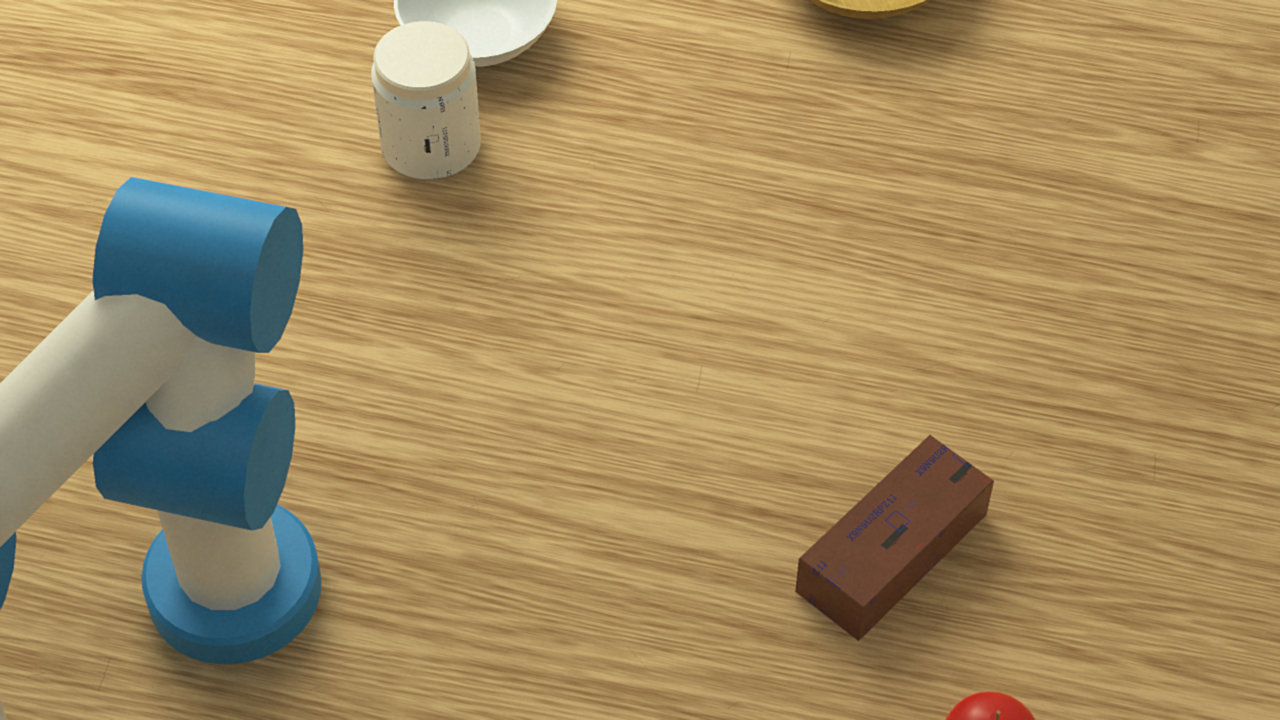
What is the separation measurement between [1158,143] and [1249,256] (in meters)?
0.139

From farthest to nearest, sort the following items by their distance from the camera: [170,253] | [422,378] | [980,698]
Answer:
[422,378] → [980,698] → [170,253]

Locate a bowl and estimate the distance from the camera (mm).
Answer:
(484, 23), 2064 mm

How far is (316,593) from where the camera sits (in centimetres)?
169.3

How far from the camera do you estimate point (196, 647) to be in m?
1.657

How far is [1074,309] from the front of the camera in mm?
1875

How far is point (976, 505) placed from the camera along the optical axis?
171.8 centimetres

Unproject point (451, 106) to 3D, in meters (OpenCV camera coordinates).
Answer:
(-0.155, -0.208, 1.889)

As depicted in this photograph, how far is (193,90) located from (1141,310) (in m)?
0.836

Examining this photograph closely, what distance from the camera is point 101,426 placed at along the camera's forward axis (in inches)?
58.16

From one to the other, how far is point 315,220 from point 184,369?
45.6cm

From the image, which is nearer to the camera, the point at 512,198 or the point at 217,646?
the point at 217,646

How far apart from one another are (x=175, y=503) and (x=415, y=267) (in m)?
0.426

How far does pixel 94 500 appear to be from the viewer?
1761mm

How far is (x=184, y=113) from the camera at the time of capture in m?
2.003

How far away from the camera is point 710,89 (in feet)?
6.631

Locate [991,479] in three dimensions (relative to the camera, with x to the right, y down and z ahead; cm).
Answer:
(26.2, 8.9, 171.6)

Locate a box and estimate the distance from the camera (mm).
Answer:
(893,537), 1686 mm

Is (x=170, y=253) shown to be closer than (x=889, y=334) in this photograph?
Yes
